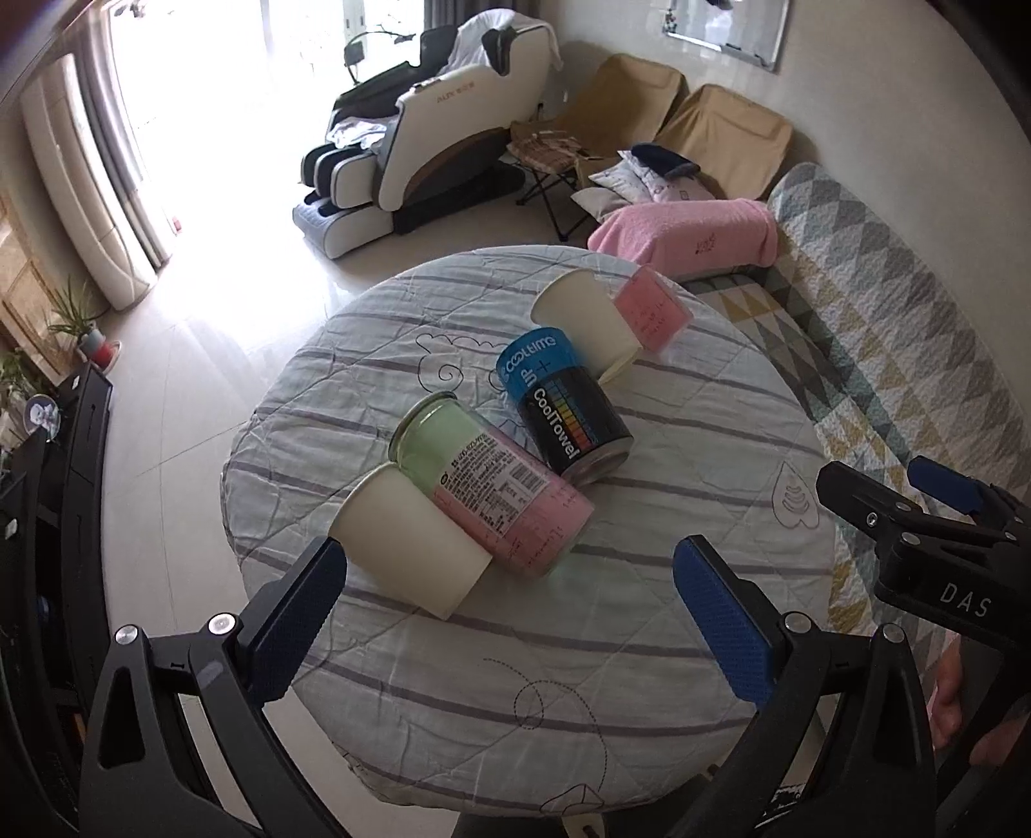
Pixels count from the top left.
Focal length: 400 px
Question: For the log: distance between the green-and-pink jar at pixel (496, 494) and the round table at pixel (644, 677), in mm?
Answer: about 172 millimetres

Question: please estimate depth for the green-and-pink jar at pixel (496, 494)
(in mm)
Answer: about 232 millimetres

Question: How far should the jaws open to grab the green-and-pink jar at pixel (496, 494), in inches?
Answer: about 2.4 inches

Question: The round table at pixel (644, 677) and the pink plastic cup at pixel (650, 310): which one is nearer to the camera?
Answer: the round table

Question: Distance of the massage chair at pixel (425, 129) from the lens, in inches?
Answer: about 49.0 inches

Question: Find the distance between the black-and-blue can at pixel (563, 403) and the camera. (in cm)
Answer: about 27.4 centimetres

